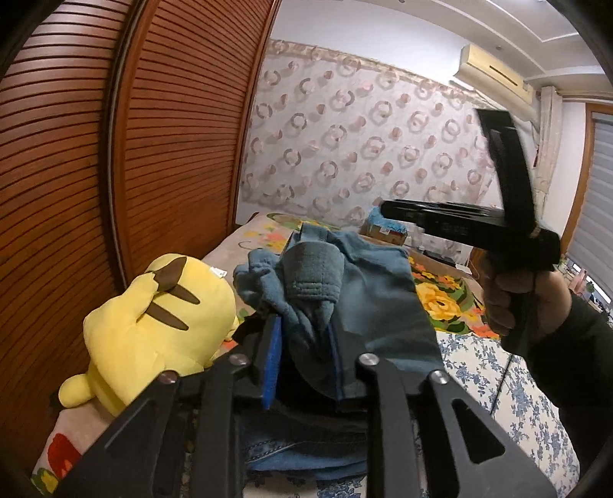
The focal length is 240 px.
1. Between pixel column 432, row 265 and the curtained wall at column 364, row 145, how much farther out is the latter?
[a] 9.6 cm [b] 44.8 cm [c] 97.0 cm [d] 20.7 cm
[b]
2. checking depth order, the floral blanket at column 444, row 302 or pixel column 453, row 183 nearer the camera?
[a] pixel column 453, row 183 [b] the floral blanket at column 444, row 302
[b]
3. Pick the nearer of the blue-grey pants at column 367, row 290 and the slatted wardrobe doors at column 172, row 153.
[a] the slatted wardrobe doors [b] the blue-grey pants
[b]
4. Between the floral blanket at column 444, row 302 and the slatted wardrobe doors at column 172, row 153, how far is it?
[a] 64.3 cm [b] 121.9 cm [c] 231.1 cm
[b]
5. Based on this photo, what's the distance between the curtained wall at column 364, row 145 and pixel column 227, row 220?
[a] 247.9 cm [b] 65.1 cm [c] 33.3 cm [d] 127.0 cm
[d]
